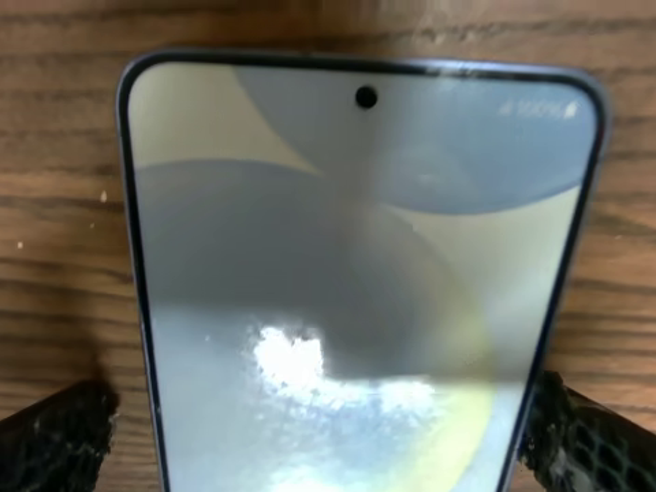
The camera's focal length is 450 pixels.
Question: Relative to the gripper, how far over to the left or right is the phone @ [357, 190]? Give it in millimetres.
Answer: right 6 mm

